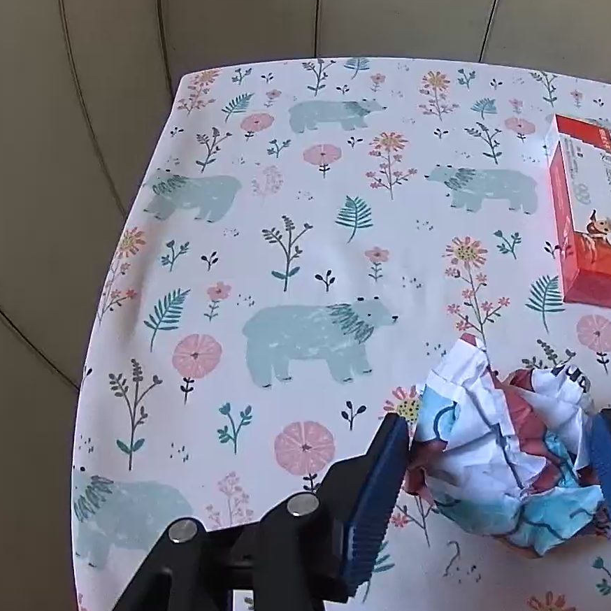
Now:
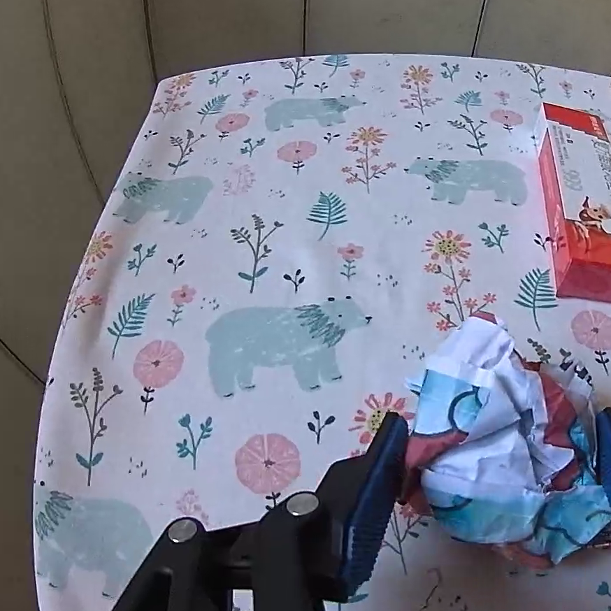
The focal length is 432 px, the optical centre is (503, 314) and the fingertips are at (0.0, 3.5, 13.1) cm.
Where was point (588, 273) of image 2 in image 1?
[592, 282]
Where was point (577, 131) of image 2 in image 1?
[586, 144]
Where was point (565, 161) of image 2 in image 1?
[575, 175]
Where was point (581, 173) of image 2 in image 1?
[590, 186]
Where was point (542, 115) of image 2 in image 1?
[554, 127]
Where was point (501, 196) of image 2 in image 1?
[514, 205]
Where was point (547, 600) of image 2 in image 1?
[550, 571]
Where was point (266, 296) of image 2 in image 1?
[299, 295]
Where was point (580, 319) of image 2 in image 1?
[584, 322]
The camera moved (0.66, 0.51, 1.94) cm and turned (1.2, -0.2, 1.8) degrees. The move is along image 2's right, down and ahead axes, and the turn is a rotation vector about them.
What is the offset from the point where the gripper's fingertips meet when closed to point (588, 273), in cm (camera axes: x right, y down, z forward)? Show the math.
Match in image 1: (592, 282)
Lens distortion: small
With the camera's turn undone = (592, 282) rotated by (-1.2, 0.2, -1.8) degrees = (593, 288)
Parallax in y = 288 - 273 = 15 px
Pixels from centre = 288 - 314 = -26 px
Depth = (focal length * move down - pixels from centre * move ahead) / parallax = (432 * 0.51 - (-26) * 1.94) / 15 = (220.32 - (-50.44)) / 15 = 270.76 / 15 = 18.1 cm
Right of the camera = (x - centre x) * depth / focal length = (588 - 503) * 18.1 / 432 = 3.6 cm
Down from the camera = (y - centre y) * depth / focal length = (273 - 314) * 18.1 / 432 = -1.7 cm
Offset = (right, down, depth) - fingertips = (3.6, -1.7, 18.1) - (0.0, 3.5, 13.1) = (3.6, -5.2, 5.0) cm
Would the fingertips close on that exact spot? no
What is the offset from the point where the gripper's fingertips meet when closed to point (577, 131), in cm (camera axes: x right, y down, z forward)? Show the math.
Match in image 1: (586, 144)
Lens distortion: too large to triangulate
Estimated depth ~ 23.4 cm
Right of the camera ~ 4.3 cm
Down from the camera ~ -10.7 cm
Offset = (right, down, depth) - fingertips = (4.3, -10.7, 23.4) - (0.0, 3.5, 13.1) = (4.3, -14.2, 10.3) cm
Would the fingertips close on that exact spot? no
